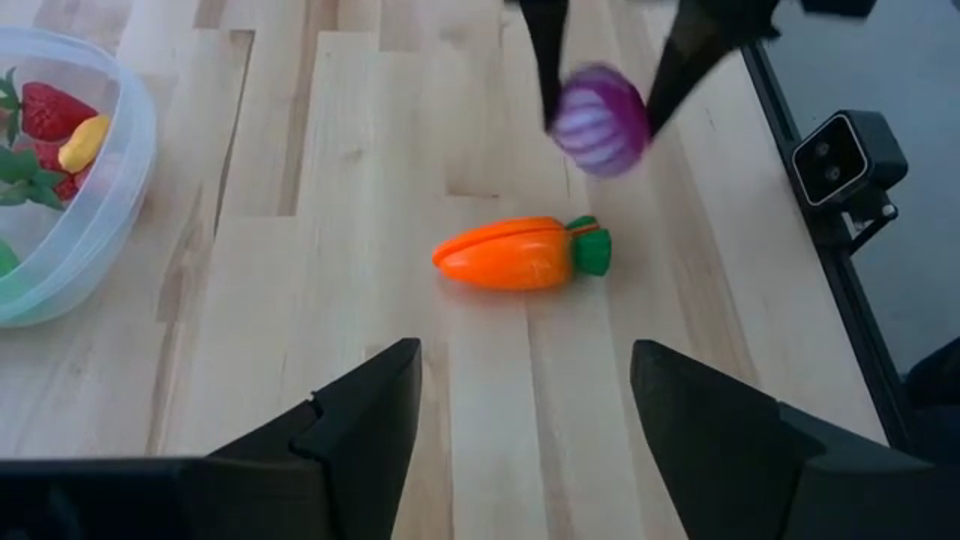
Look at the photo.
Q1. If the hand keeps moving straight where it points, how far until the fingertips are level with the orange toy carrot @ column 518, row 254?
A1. Approx. 0.138 m

